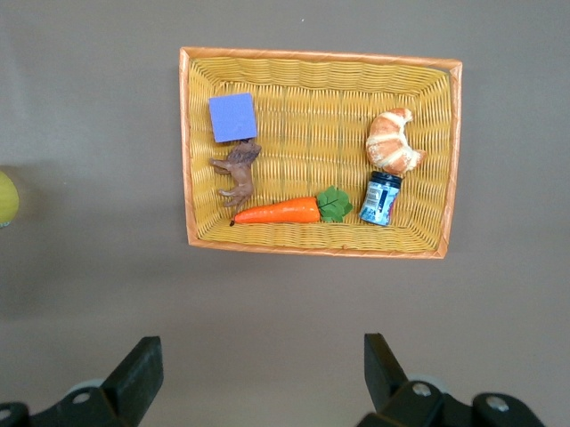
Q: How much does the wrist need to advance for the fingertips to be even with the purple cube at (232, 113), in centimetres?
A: 33.6 cm in the pointing direction.
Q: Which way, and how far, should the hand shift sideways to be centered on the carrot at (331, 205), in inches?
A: 3.3 in right.
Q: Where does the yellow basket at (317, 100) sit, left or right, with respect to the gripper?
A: Should be right.
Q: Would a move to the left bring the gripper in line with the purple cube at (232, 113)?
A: yep
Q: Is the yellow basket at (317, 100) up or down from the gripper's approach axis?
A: Move up.
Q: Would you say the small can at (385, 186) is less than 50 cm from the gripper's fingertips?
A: yep
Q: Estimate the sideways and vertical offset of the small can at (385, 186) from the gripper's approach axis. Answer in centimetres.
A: Shift 16.2 cm right and 6.1 cm up.
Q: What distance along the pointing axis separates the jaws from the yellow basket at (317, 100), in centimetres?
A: Approximately 39.7 cm.
